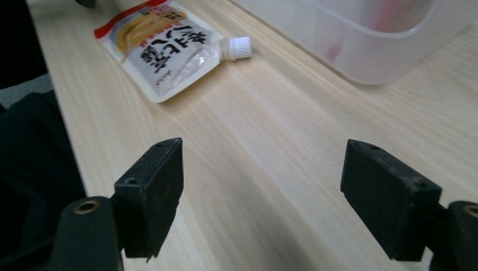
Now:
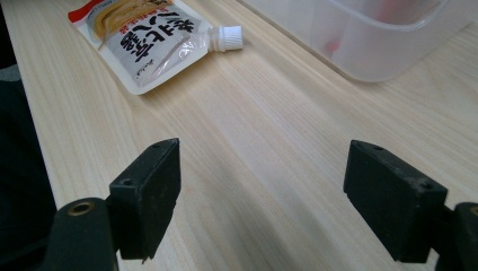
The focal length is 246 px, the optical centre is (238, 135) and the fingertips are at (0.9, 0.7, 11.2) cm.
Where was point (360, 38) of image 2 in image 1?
[358, 46]
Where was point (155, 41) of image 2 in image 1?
[172, 53]
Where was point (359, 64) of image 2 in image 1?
[359, 69]
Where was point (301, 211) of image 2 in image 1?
[307, 204]
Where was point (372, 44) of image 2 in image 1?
[369, 50]
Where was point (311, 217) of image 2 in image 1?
[316, 209]
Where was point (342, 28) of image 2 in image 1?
[341, 37]
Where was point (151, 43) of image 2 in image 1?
[168, 55]
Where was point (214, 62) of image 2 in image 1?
[226, 70]
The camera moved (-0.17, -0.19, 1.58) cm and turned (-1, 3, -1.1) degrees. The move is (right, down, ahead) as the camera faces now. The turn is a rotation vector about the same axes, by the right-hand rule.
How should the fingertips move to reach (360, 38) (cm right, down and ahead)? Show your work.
Same point in image 1: (358, 46)
Lens distortion: small
With the camera's turn undone = (358, 46) rotated by (1, -3, 1.1) degrees = (345, 45)
Parallax in x = 345 - 360 = -15 px
Pixels from centre = 345 - 238 = 107 px
Depth = (focal length · move right - pixels from centre · move ahead) / parallax = (246 · (-0.17) - 107 · 1.58) / (-15) = (-41.82 - 169.06) / (-15) = -210.88 / (-15) = 14.1 cm
Right of the camera = (x - centre x) · depth / focal length = (360 - 238) · 14.1 / 246 = 7.0 cm
Down from the camera = (y - centre y) · depth / focal length = (38 - 135) · 14.1 / 246 = -5.6 cm
From the fingertips = (right, down, depth) - fingertips = (7.0, -5.6, 14.1) - (0.9, 0.7, 11.2) = (6.1, -6.3, 2.9) cm
Between the fingers? no
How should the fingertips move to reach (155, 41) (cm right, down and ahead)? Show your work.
Same point in image 1: (172, 53)
Lens distortion: small
With the camera's turn undone = (172, 53) rotated by (1, -3, 1.1) degrees = (159, 45)
Parallax in x = 159 - 155 = 4 px, too small to triangulate
Depth ≈ 18.9 cm
Right of the camera = (x - centre x) · depth / focal length = (155 - 238) · 18.9 / 246 = -6.4 cm
Down from the camera = (y - centre y) · depth / focal length = (41 - 135) · 18.9 / 246 = -7.2 cm
From the fingertips = (right, down, depth) - fingertips = (-6.4, -7.2, 18.9) - (0.9, 0.7, 11.2) = (-7.3, -7.9, 7.7) cm
Between the fingers? no
